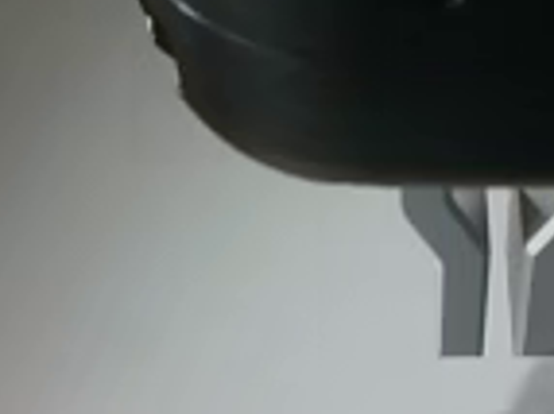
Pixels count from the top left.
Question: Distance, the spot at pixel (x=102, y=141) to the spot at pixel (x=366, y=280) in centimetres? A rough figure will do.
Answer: 54 centimetres

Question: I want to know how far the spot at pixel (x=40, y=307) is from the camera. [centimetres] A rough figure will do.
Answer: 151 centimetres

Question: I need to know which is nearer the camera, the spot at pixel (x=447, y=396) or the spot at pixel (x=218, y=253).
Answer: The spot at pixel (x=447, y=396)

